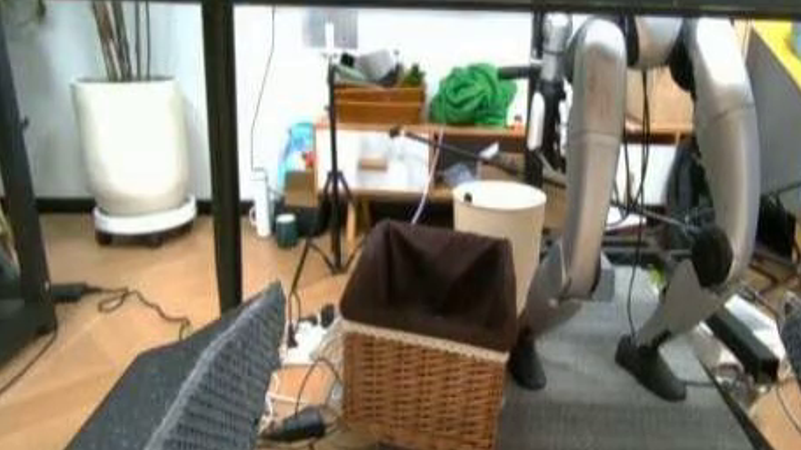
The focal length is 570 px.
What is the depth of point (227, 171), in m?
0.976
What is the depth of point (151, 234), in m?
2.323
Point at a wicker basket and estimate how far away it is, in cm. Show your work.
Location: (432, 334)
Endpoints: (339, 323), (508, 355)
Size in pixels = sqrt((508 - 339)^2 + (355 - 323)^2) = 172 px
Actual size ≈ 30.5 cm
Distance = focal length * actual size / size in pixels = 570 * 30.5 / 172 = 101.1 cm
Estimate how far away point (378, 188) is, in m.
2.350
